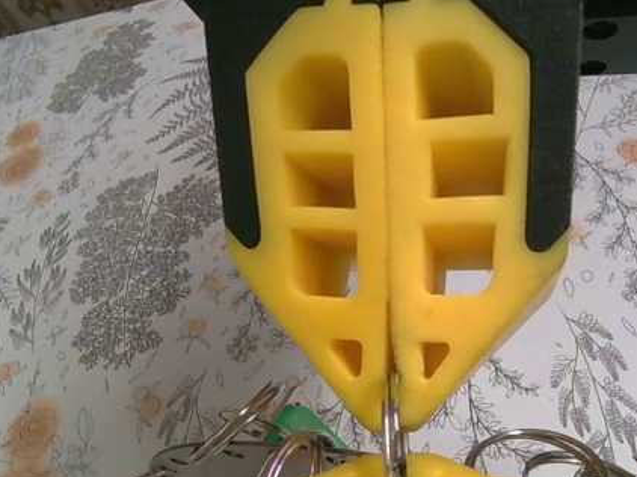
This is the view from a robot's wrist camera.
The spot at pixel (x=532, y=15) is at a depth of 0.074 m.
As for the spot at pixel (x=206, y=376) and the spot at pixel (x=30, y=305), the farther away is the spot at pixel (x=30, y=305).
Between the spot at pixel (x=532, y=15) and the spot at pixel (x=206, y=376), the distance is 0.271 m.
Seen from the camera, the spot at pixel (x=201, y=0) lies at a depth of 0.114 m.
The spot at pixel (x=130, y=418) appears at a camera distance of 0.310 m.
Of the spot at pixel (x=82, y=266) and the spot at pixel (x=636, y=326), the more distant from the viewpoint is the spot at pixel (x=82, y=266).
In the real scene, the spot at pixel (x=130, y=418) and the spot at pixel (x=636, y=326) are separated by 0.253 m, point to point.
